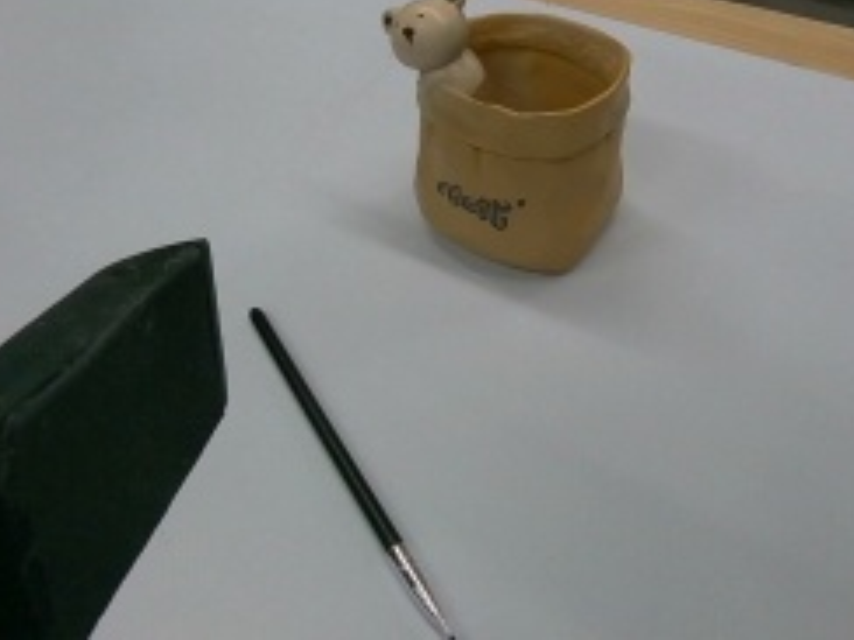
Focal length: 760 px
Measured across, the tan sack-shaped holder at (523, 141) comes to 72 millimeters.
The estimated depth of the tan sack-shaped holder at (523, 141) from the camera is 257 millimeters.
